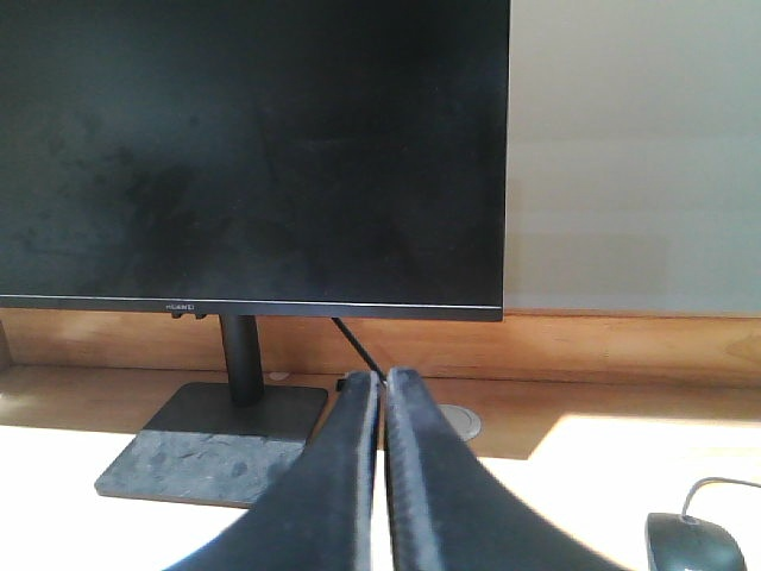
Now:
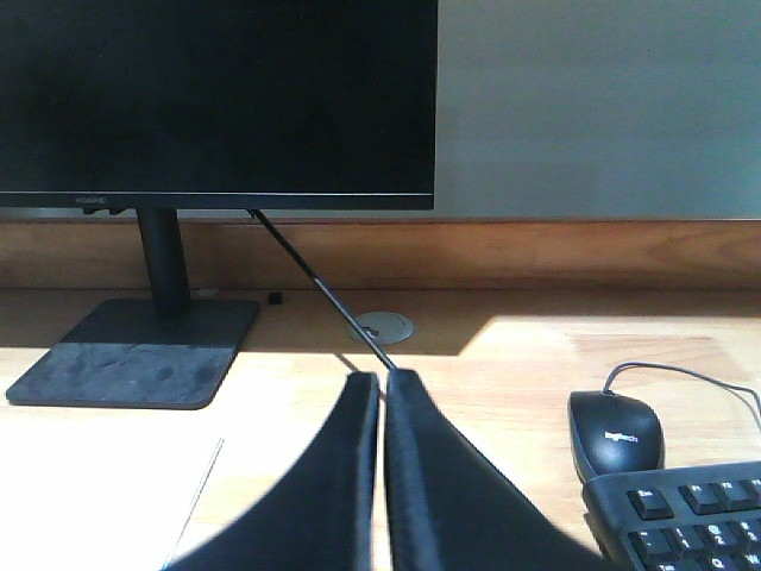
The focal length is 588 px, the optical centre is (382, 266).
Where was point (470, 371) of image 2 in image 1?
[539, 481]
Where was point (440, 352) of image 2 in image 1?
[508, 456]
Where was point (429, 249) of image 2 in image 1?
[496, 340]
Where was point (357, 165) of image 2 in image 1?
[426, 280]
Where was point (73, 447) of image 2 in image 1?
[155, 549]
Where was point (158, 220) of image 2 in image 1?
[238, 318]
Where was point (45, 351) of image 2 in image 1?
[131, 438]
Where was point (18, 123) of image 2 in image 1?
[118, 237]
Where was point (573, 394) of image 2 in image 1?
[650, 516]
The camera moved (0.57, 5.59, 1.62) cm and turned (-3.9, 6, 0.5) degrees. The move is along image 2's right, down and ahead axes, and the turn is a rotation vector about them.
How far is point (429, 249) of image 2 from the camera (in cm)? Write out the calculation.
In image 1: (496, 340)
Lens distortion: small
Corrected for the turn = (496, 340) rotated by (3.9, -6, -0.5) degrees = (433, 298)
Disparity in y = 298 - 249 = 49 px
Pixels from centre = 298 - 266 = 32 px
Depth = (focal length * move down - pixels from centre * move ahead) / disparity = (588 * 5.59 - 32 * 1.62) / 49 = (3286.92 - 51.84) / 49 = 3235.08 / 49 = 66.0 cm
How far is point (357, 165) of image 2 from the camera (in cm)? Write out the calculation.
In image 1: (426, 280)
Lens distortion: small
Corrected for the turn = (426, 280) rotated by (3.9, -6, -0.5) degrees = (364, 240)
Disparity in y = 240 - 165 = 75 px
Pixels from centre = 240 - 266 = -26 px
Depth = (focal length * move down - pixels from centre * move ahead) / disparity = (588 * 5.59 - (-26) * 1.62) / 75 = (3286.92 - (-42.12)) / 75 = 3329.04 / 75 = 44.4 cm
